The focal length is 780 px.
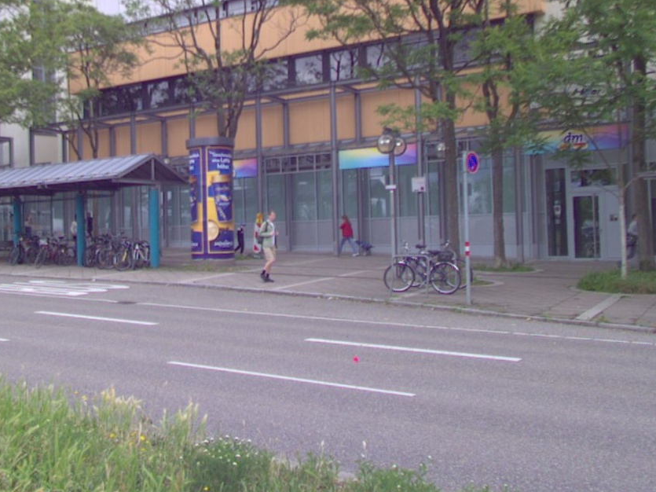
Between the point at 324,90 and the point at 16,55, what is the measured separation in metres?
13.2

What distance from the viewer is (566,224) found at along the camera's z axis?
103 feet

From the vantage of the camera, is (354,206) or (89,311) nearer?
(89,311)

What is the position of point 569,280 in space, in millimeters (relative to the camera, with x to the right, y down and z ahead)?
(6198, 850, 21738)

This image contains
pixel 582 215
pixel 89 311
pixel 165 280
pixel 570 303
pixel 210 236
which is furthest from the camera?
pixel 582 215

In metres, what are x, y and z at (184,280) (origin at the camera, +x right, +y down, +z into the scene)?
(-4.11, 0.98, 22.00)

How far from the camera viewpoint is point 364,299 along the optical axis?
17458 mm

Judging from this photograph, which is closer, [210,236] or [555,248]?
[210,236]

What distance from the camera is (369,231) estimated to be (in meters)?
32.1

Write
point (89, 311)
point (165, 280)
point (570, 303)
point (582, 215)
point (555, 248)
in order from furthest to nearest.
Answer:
point (555, 248) > point (582, 215) > point (165, 280) > point (570, 303) > point (89, 311)

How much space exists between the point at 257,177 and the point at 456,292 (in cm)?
1519

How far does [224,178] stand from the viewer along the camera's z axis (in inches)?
985

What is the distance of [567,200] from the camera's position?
3138cm

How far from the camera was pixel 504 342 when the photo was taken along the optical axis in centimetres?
1193

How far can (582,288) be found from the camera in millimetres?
19212

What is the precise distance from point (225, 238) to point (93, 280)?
446 cm

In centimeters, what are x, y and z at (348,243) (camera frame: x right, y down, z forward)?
(72, -12, 3064)

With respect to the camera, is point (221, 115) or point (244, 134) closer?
point (221, 115)

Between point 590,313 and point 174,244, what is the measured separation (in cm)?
2484

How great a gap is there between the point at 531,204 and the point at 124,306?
17380 mm

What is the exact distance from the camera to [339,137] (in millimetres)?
32517

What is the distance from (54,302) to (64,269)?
30.6 feet

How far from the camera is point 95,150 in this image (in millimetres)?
31733
